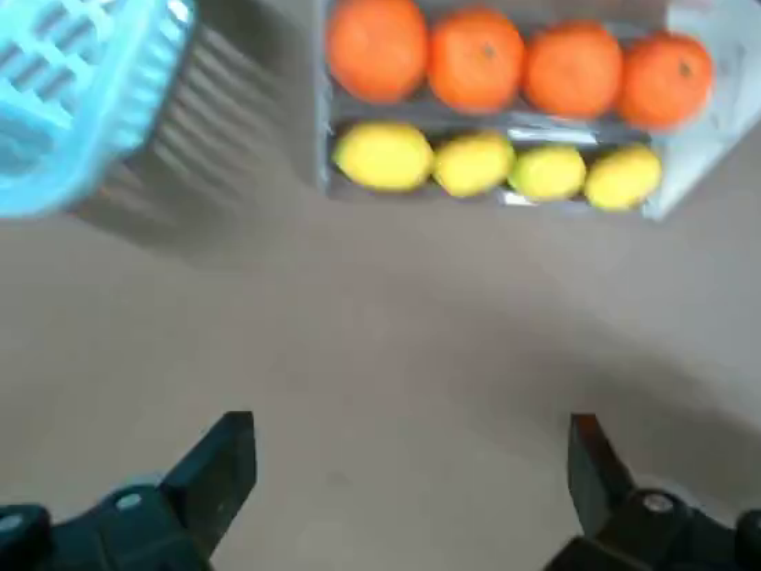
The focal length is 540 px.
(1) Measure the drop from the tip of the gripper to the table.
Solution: 395 mm
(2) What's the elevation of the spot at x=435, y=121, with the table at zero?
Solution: 41 mm
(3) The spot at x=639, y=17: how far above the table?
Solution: 131 mm
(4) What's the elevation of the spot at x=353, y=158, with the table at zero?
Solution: 55 mm
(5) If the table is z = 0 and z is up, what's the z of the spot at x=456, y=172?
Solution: 51 mm
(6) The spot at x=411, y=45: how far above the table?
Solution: 162 mm
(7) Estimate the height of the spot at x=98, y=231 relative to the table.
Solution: 0 mm
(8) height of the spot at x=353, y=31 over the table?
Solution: 161 mm
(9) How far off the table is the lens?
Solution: 538 mm
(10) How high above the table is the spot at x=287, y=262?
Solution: 0 mm
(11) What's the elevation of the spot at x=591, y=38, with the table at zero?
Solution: 157 mm
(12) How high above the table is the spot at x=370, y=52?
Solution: 162 mm
